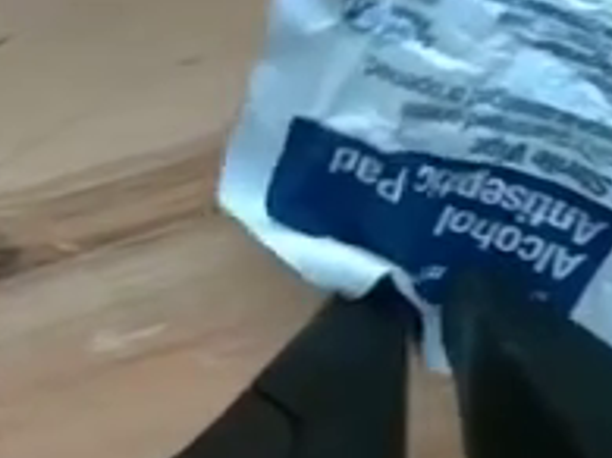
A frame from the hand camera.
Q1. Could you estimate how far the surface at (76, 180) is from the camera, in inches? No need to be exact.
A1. The depth of the surface at (76, 180) is 4 inches.

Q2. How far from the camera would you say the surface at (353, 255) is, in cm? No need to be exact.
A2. Looking through the camera, the surface at (353, 255) is about 10 centimeters away.

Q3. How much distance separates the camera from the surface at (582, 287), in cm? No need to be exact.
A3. In camera coordinates, the surface at (582, 287) has a depth of 9 centimeters.

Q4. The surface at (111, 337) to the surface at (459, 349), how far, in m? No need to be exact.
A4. The distance from the surface at (111, 337) to the surface at (459, 349) is 0.04 meters.

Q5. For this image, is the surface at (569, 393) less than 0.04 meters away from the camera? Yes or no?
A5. No.

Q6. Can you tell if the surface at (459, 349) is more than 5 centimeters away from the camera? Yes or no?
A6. Yes.

